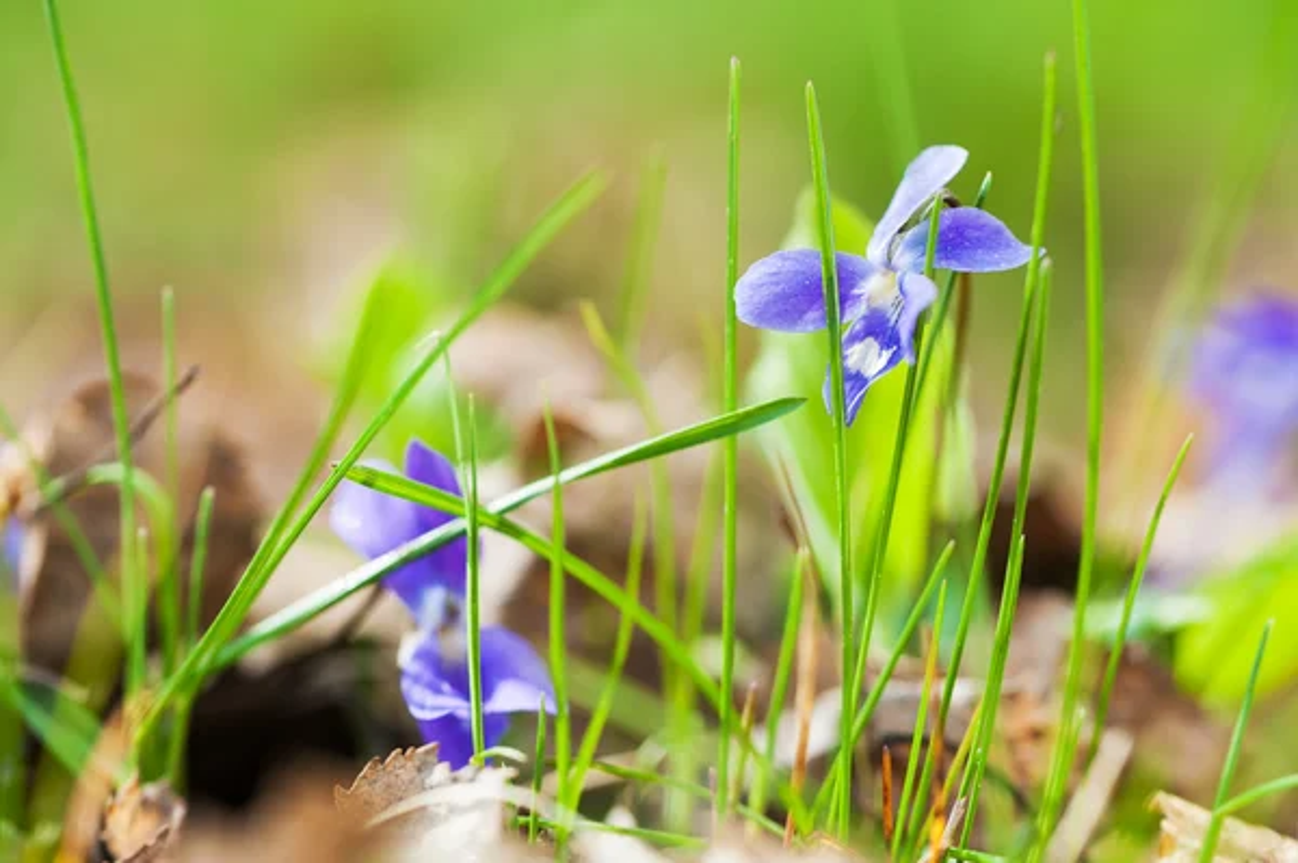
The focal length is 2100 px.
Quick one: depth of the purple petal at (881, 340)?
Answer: 133 millimetres
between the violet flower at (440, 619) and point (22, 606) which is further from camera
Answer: point (22, 606)
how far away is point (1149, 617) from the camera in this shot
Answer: 188 millimetres
